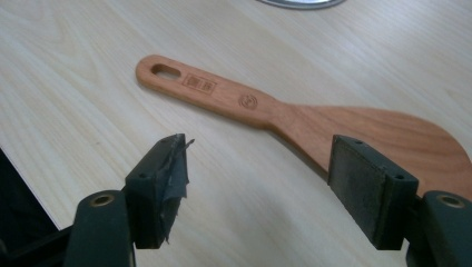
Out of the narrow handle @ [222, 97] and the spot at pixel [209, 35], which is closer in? Between the narrow handle @ [222, 97] and the spot at pixel [209, 35], the one that comes first in depth is the narrow handle @ [222, 97].
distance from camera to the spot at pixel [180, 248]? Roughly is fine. The distance between the lens and the spot at pixel [180, 248] is 5 inches.
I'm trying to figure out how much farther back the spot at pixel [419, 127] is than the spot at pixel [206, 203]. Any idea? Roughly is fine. The front-to-back separation from the spot at pixel [206, 203] back to the spot at pixel [419, 127] is 1 inch.
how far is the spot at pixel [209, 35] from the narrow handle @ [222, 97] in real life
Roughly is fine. The spot at pixel [209, 35] lies at a distance from the narrow handle @ [222, 97] of about 3 inches.
